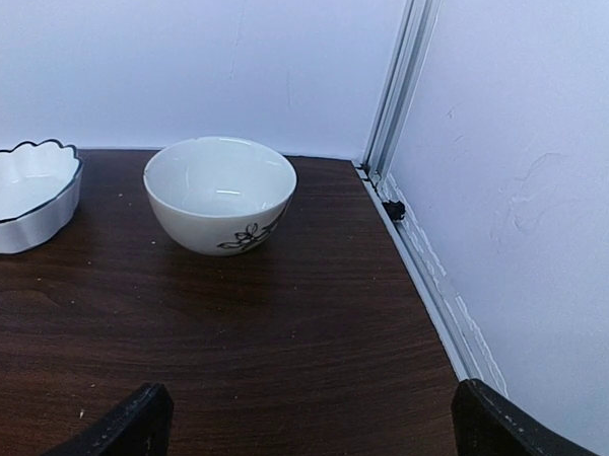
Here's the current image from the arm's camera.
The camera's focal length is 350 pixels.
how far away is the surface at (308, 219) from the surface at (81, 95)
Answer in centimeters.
Roughly 32.7 centimeters
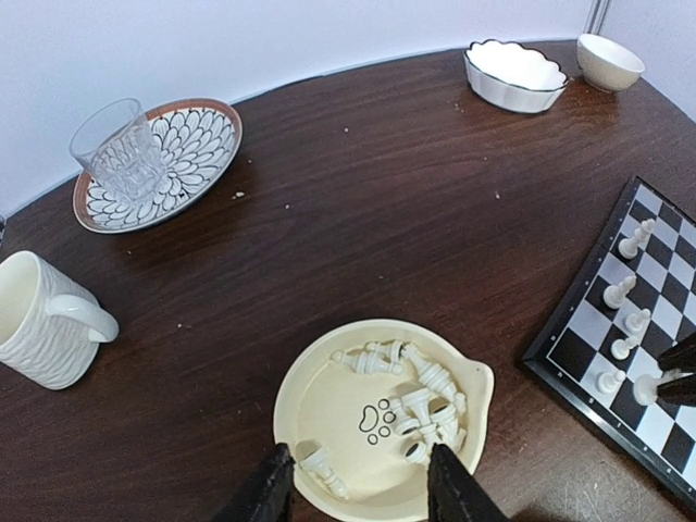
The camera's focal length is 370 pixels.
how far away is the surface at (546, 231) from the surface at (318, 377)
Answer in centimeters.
Roughly 24.0 centimeters
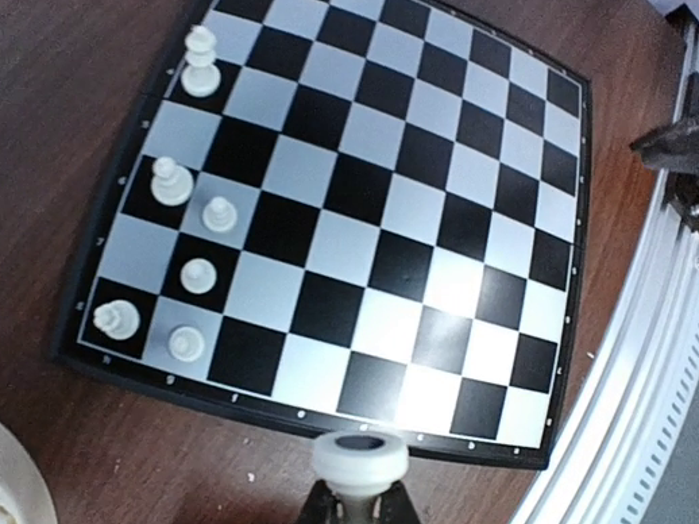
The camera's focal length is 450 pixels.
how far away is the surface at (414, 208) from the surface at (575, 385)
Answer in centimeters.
Roughly 16.3 centimeters
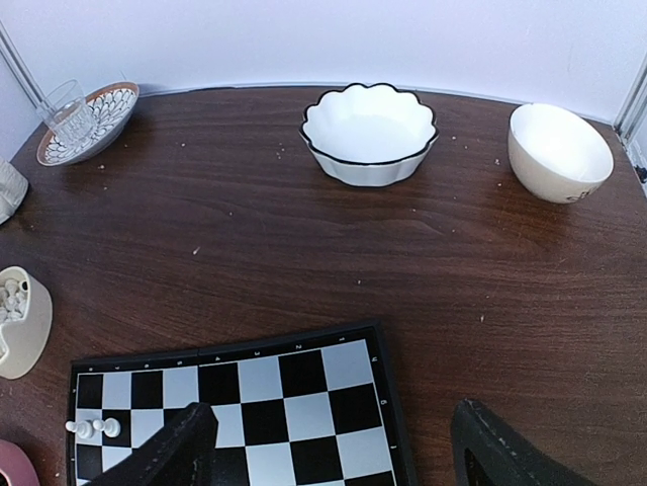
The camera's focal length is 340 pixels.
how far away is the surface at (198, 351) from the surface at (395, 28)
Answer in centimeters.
Roughly 44.1 centimeters
